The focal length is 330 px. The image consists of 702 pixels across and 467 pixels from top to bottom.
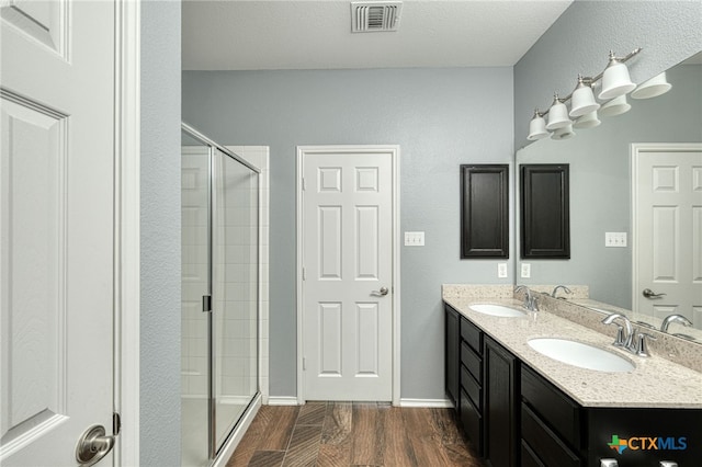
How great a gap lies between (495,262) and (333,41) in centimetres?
213

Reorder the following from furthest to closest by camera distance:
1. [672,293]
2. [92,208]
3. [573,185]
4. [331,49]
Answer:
1. [331,49]
2. [573,185]
3. [672,293]
4. [92,208]

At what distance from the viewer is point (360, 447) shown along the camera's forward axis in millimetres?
2176

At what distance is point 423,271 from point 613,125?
1.55 m

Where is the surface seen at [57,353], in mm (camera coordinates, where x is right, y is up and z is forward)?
(-551, -225, 621)

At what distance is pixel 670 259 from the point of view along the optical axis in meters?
1.42

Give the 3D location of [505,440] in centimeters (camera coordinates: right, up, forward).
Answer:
(75, -100, 160)

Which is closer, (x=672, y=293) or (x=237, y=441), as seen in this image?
(x=672, y=293)

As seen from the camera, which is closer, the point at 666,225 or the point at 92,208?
the point at 92,208

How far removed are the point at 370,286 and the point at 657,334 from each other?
1.77m

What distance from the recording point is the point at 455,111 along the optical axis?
2.76m

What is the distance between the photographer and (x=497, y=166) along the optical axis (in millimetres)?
2723

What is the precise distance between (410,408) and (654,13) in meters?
2.84

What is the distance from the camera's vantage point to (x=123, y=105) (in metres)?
0.76

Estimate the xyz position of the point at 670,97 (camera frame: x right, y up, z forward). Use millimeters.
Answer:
(1371, 586, 1419)

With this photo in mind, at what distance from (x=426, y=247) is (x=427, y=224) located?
192mm

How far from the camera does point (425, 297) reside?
2.75 m

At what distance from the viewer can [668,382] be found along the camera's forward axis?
3.89ft

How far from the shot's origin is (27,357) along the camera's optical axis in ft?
1.88

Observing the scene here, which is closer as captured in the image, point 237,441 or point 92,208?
point 92,208

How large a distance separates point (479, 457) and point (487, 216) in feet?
5.58

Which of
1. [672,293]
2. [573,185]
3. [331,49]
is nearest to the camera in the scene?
[672,293]

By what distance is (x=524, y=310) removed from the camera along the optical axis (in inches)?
91.7
